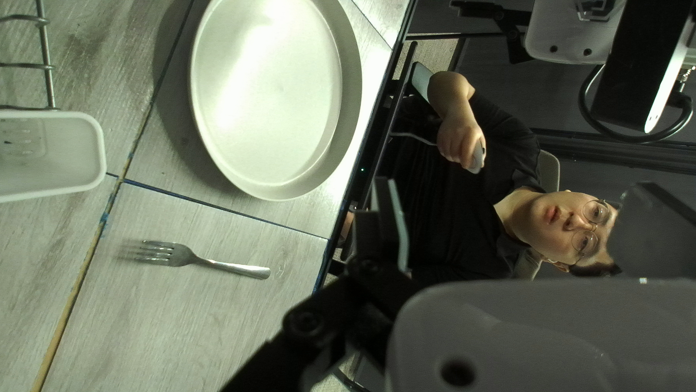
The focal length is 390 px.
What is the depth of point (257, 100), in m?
0.430
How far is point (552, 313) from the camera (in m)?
0.074
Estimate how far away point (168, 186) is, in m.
0.372
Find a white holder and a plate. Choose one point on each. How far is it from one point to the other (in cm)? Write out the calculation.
White holder: pixel (54, 156), depth ≈ 29.3 cm
Plate: pixel (268, 86), depth ≈ 43.8 cm
Offset across the image ≈ 16.2 cm
Depth offset = 43.8 − 29.3 = 14.5 cm
Straight-line distance = √(offset across the image² + depth offset²) = √(16.2² + 14.5²) = 21.7 cm
